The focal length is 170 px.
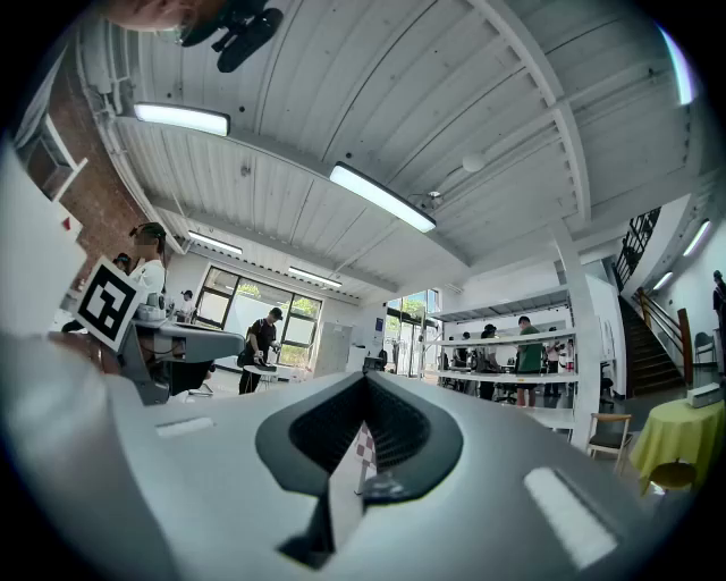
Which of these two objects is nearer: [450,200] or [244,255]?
[450,200]

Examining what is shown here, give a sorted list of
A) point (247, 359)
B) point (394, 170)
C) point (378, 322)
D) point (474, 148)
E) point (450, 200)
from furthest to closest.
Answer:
point (378, 322)
point (247, 359)
point (450, 200)
point (394, 170)
point (474, 148)

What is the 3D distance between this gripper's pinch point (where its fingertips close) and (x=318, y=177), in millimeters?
1730

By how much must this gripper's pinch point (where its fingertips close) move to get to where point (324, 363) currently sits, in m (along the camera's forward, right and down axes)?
(4.017, -1.052, 1.873)

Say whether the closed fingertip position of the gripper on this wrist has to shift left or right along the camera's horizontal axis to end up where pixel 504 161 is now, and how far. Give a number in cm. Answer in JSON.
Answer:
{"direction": "right", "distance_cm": 125.5}

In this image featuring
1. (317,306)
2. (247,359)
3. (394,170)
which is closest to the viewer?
(394,170)

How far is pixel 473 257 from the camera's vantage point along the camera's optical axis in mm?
2494

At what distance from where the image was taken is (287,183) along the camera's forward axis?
1.719 meters

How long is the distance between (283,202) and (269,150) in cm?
91.4

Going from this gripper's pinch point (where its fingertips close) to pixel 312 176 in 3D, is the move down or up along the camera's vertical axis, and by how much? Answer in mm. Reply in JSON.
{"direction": "up", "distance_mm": 1090}

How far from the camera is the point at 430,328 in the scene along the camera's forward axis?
7374mm

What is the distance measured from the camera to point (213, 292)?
3.678m

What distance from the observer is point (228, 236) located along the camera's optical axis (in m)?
2.886

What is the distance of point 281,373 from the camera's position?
3.801 meters

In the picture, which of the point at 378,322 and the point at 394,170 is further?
the point at 378,322

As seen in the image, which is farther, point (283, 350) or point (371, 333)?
point (371, 333)

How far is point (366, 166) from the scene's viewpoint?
146.1 cm

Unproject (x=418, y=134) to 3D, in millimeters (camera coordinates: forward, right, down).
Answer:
(1096, 426, -1272)

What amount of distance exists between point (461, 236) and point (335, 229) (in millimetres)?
1820

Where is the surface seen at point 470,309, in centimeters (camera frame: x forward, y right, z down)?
(192.0, 128.2, 25.4)

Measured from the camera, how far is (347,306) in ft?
17.559

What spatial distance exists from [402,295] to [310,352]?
3066mm

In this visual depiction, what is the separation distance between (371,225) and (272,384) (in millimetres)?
3984

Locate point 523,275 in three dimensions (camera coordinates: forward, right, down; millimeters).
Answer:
(4626, 5365, -462)

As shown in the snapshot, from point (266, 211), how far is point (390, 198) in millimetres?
1914

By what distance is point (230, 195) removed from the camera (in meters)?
1.886

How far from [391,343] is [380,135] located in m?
5.911
